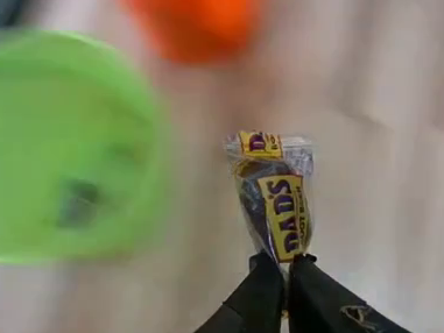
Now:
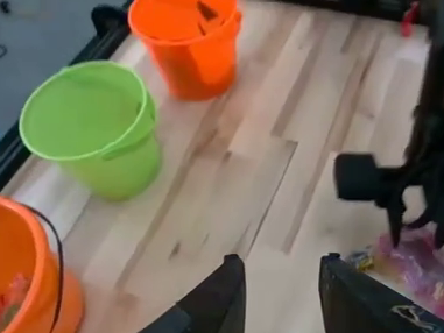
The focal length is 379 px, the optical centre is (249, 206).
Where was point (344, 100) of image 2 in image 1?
[436, 37]
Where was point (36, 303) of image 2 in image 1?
out of view
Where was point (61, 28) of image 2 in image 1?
out of view
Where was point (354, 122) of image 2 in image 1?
out of view
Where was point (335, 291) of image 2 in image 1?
on the gripper
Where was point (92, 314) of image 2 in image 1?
out of view
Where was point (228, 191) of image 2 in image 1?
hidden
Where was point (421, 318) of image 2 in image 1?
on the gripper
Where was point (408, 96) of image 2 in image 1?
out of view
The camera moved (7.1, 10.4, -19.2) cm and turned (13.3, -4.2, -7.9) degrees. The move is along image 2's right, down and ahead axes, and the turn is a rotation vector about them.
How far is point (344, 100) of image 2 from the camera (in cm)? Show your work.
Same point in image 1: (436, 37)
Lens distortion: small
Without the rotation = (436, 37) rotated by (-13.3, 4.2, 7.9) degrees = (474, 157)
Shift in x = 474 - 344 = 130 px
Pixels from centre = 474 - 249 = 225 px
Depth = (focal length * move right - pixels from centre * move ahead) / shift = (379 * 7.1 - 225 * (-19.2)) / 130 = (2690.9 - (-4320)) / 130 = 7010.9 / 130 = 53.9 cm
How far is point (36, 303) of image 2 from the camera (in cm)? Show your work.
Same point in image 1: out of view, so can't triangulate
Estimated depth ~ 30.3 cm
